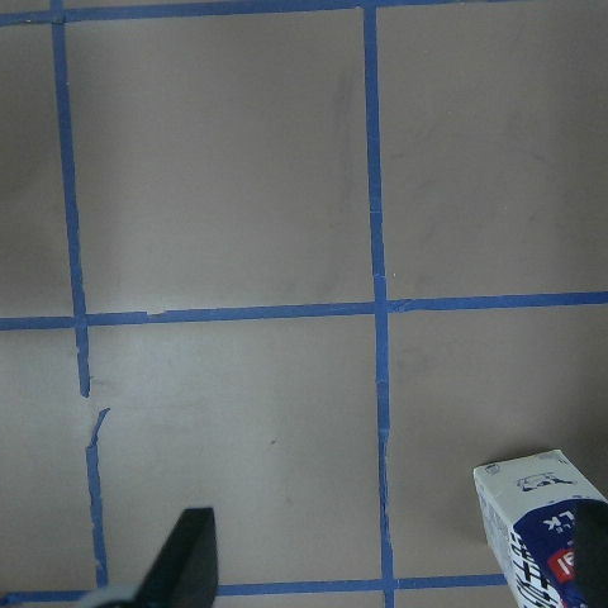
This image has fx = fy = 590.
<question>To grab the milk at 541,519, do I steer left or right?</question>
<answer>Right.</answer>
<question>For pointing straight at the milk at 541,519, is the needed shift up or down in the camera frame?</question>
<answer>Down.</answer>
